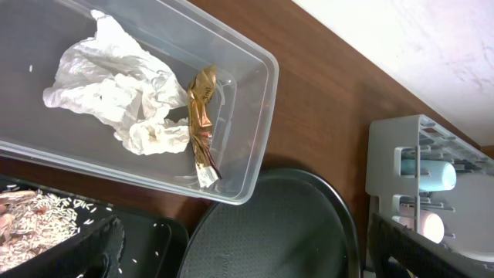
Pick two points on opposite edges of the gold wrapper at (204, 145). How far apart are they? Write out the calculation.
Real size: about 15.1 cm
Endpoints: (201, 71), (206, 186)
Size in pixels = sqrt((206 - 201)^2 + (186 - 71)^2) = 115 px
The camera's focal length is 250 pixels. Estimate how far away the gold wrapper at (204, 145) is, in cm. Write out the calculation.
Depth = focal length * real size / size in pixels = 250 * 15.1 / 115 = 32.8 cm
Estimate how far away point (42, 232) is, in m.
0.251
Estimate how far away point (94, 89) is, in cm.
25.6
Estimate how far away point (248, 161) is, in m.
0.286
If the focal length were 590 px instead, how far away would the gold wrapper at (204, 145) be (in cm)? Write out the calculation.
Depth = focal length * real size / size in pixels = 590 * 15.1 / 115 = 77.5 cm
